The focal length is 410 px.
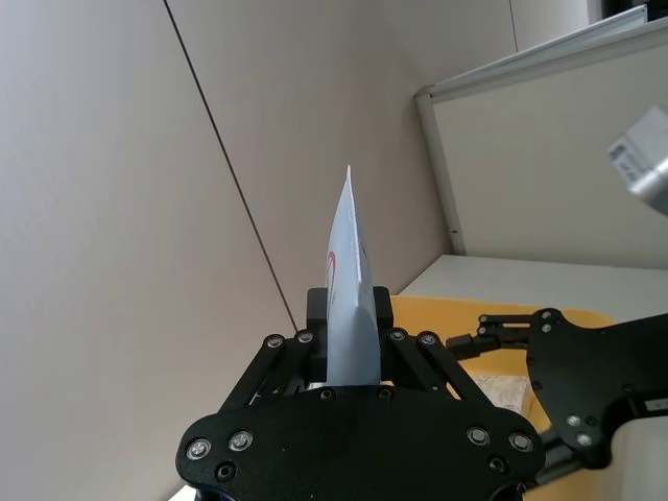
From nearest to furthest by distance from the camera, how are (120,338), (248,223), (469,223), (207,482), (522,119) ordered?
1. (207,482)
2. (120,338)
3. (248,223)
4. (522,119)
5. (469,223)

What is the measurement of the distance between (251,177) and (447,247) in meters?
0.57

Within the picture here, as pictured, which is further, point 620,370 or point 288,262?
point 288,262

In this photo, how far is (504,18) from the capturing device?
1063 millimetres

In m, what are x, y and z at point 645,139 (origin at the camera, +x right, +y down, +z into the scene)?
(0.121, -0.044, 0.158)

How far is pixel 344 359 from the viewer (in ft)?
0.46

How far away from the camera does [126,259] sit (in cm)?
48.0

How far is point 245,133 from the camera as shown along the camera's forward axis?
0.57 meters

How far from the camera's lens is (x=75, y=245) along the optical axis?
0.44 m

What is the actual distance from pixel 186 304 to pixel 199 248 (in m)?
0.07

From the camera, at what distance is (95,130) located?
44.0 cm

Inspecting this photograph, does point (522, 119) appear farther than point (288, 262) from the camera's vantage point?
Yes

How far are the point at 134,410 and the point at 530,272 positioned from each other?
725 mm

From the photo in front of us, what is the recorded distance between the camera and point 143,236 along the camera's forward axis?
0.49 m

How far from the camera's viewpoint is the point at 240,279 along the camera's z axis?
1.980 ft

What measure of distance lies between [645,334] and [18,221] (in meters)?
0.51

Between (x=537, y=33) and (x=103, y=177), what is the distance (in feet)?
4.19

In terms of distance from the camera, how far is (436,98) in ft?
2.65

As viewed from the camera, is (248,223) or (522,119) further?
(522,119)

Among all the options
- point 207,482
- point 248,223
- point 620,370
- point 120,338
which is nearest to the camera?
point 207,482

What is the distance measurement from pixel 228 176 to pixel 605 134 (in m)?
0.60

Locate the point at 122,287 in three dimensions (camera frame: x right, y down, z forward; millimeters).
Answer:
(-247, 42, 479)

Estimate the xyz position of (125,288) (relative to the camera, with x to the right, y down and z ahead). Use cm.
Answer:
(-24.5, 4.3, 48.3)
